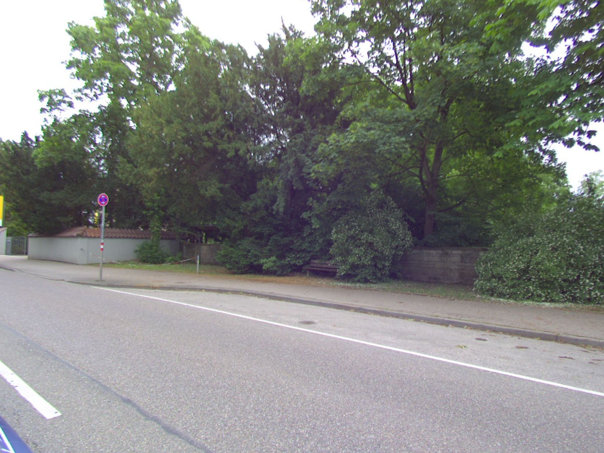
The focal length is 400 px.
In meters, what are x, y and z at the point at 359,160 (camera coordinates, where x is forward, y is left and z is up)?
(12.26, -1.76, 1.94)

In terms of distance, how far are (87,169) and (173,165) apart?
1305 cm

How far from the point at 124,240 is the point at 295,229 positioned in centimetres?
1219

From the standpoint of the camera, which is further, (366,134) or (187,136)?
(187,136)

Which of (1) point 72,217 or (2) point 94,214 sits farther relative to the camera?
(1) point 72,217

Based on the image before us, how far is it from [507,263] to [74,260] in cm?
2136

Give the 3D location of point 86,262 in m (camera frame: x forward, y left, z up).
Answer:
(22.31, 11.59, -1.89)

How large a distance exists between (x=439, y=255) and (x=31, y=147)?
2419 centimetres

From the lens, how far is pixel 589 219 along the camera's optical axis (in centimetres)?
981

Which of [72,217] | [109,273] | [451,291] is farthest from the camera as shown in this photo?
[72,217]

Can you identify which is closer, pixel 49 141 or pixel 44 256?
pixel 49 141

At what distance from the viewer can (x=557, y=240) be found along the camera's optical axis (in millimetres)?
9938

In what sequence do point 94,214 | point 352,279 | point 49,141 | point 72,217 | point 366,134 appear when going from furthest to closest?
1. point 72,217
2. point 94,214
3. point 49,141
4. point 352,279
5. point 366,134

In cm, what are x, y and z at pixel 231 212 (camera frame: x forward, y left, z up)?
(1734, 298, 57)

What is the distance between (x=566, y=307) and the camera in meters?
9.28

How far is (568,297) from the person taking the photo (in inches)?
387

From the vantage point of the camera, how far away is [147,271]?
19.6 m

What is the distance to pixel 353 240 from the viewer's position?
46.3ft

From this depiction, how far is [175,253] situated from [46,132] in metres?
10.0

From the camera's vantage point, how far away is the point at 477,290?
11.7 metres

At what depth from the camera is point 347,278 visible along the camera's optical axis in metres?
15.2

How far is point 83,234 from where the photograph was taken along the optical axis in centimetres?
2226

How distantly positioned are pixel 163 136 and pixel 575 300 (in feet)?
45.3
